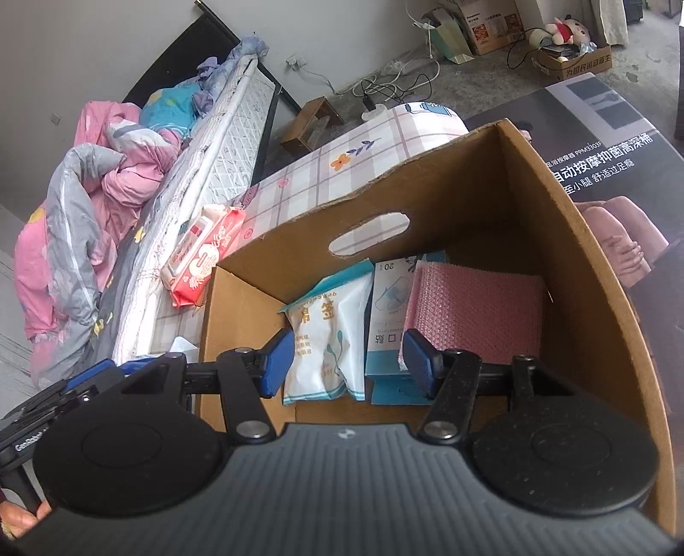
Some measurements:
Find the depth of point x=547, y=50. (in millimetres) 818 mm
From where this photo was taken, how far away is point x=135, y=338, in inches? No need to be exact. 20 in
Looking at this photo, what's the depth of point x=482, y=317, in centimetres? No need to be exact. 22 cm
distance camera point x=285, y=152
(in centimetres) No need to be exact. 135 cm
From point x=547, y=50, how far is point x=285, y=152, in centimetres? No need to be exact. 119 cm
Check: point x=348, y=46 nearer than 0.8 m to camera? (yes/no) no
